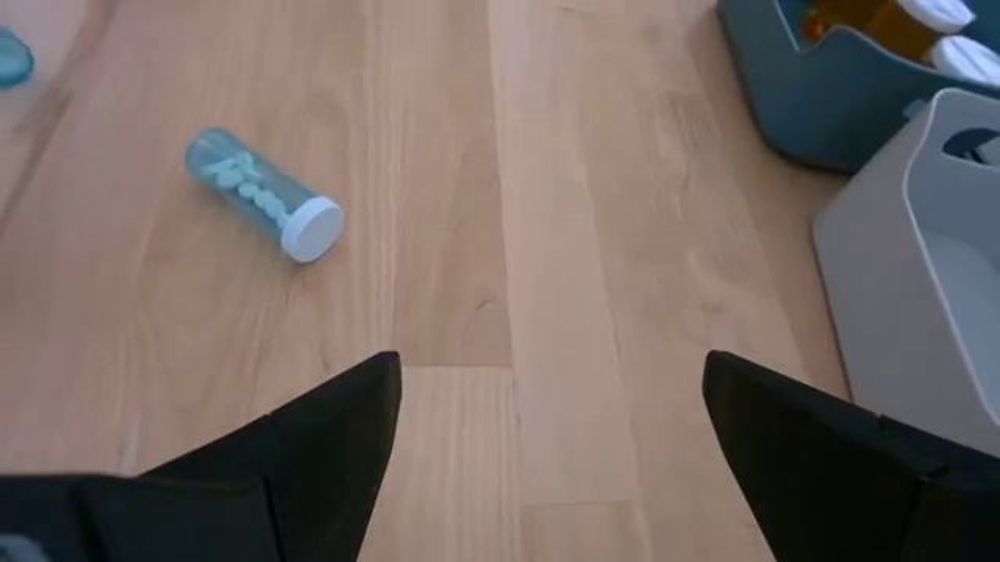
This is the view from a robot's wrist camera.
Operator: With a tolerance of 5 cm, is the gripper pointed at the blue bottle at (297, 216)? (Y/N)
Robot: N
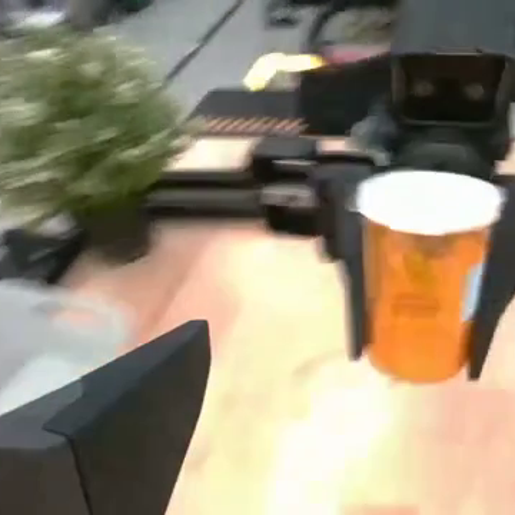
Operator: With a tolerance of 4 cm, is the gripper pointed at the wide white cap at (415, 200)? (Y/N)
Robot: Y
